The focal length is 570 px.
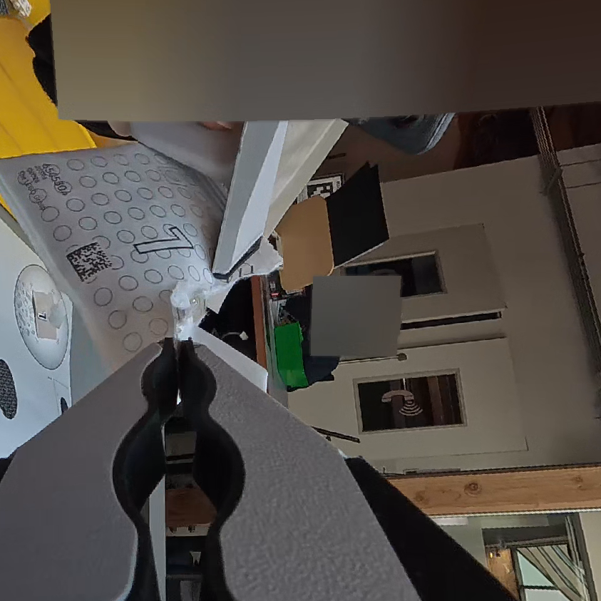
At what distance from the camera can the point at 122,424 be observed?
0.096m

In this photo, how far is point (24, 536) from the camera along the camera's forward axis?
0.230 feet

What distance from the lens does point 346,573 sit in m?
0.073

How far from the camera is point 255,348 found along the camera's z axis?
80.46 inches

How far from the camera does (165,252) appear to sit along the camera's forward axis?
187mm

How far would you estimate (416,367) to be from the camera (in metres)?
5.033
